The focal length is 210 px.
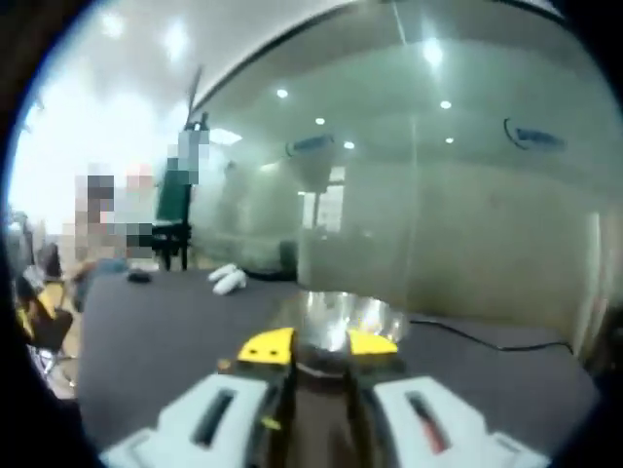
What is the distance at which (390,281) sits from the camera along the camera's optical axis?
1.864ft

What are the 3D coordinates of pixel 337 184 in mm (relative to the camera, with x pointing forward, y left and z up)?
(676, -56, 176)

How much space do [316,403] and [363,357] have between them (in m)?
0.19

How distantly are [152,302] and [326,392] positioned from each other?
0.44m

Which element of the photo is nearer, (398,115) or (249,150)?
(398,115)

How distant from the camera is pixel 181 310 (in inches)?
14.20

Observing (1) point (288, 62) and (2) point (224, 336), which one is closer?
(2) point (224, 336)

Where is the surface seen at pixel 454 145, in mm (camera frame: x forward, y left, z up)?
(441, -372, 255)

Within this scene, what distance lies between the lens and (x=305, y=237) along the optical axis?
2.508ft

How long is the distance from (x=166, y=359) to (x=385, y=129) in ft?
2.53

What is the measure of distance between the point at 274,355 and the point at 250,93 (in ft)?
4.89

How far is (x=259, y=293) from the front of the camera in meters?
0.57

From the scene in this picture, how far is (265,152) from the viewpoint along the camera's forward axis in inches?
36.10

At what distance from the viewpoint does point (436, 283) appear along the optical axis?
0.48 metres

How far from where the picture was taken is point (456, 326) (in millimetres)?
375

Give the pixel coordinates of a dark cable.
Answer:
(499, 348)

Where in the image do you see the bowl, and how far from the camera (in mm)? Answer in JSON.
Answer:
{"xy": [346, 317], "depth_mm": 327}

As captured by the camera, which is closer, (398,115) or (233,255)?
(398,115)

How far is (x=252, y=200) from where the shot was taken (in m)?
0.97
